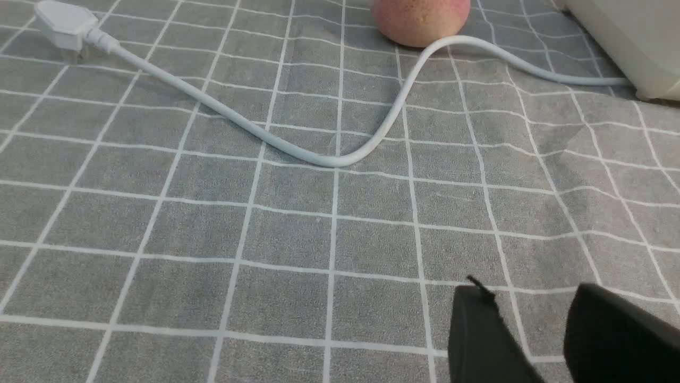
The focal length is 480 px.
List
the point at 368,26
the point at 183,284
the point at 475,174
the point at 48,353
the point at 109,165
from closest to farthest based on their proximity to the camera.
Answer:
the point at 48,353
the point at 183,284
the point at 109,165
the point at 475,174
the point at 368,26

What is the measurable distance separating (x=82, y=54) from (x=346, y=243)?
9.01 inches

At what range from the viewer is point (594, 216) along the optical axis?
0.305m

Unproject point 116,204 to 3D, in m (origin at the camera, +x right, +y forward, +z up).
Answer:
(-0.118, 0.250, -0.004)

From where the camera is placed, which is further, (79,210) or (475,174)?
(475,174)

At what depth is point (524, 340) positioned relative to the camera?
0.237m

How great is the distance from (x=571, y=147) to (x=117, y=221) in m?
0.306

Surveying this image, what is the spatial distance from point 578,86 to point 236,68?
11.41 inches

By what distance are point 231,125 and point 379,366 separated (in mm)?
175

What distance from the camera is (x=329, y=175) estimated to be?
0.291 meters

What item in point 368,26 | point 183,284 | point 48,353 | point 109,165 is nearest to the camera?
point 48,353

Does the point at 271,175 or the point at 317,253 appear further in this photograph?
the point at 271,175

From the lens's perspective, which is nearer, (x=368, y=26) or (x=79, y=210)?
(x=79, y=210)

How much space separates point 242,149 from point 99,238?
0.314 ft

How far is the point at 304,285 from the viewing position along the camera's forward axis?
0.236 meters

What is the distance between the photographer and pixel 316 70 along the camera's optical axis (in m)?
0.367

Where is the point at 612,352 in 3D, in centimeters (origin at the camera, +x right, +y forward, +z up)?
(5.6, 10.0, -3.2)

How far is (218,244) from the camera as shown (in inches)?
9.60

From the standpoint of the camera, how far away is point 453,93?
37.6 cm

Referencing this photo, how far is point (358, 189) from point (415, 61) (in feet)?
0.534

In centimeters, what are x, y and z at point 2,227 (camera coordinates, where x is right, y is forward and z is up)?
(-16.2, 22.9, -1.4)

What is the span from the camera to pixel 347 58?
38.7 centimetres

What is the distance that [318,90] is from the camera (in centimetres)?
35.0
